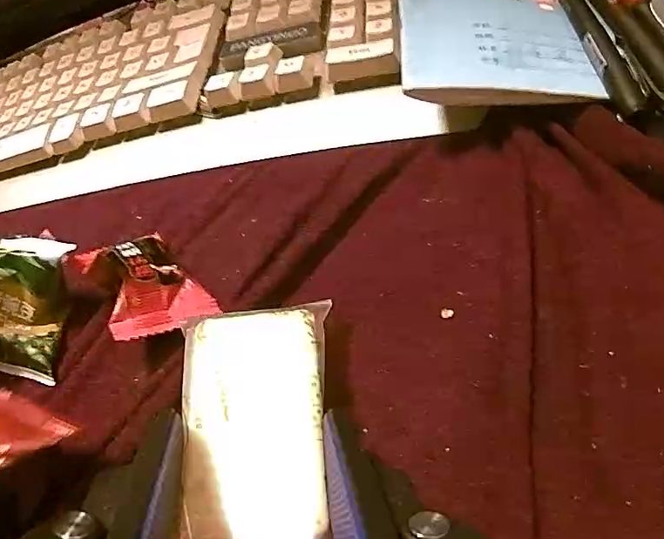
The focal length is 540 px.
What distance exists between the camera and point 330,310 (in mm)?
164

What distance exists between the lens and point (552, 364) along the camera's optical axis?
5.19 inches

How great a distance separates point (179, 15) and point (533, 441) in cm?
31.7

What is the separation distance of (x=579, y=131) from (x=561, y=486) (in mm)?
126

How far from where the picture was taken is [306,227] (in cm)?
19.3

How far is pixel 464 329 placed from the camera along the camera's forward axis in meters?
0.147

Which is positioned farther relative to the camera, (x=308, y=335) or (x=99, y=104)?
(x=99, y=104)

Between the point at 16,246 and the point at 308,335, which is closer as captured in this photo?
the point at 308,335

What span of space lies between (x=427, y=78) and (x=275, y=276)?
9.2cm

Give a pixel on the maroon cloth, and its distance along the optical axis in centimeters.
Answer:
(563,254), 15.3 centimeters

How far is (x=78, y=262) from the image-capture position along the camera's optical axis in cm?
18.3

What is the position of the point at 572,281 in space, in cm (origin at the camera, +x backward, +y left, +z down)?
(-14.6, -7.1, 0.3)

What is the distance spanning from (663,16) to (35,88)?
37.0cm

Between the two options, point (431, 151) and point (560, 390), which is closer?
point (560, 390)

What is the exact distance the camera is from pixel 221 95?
0.814 ft

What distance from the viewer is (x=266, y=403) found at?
121mm

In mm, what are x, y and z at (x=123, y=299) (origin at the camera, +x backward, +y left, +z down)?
(-164, 67, 10)

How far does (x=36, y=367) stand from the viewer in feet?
0.569
